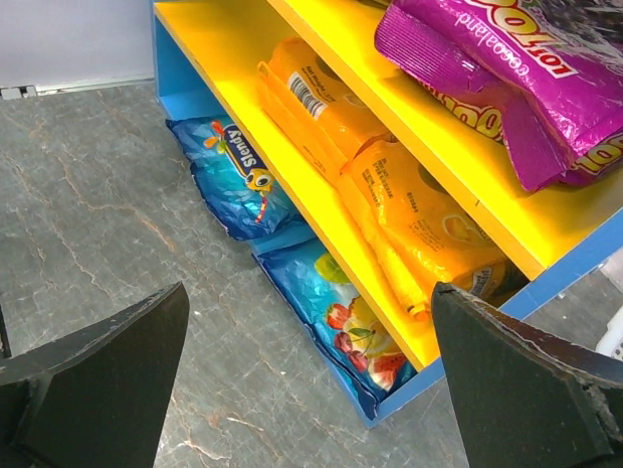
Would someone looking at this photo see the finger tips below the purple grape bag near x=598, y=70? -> Yes.
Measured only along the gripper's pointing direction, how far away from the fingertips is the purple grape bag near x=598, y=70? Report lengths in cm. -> About 9.8cm, forward only.
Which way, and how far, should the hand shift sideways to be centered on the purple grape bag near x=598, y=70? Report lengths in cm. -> Maybe 12.7cm right.
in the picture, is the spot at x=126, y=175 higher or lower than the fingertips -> In the picture, the spot at x=126, y=175 appears higher than the fingertips.
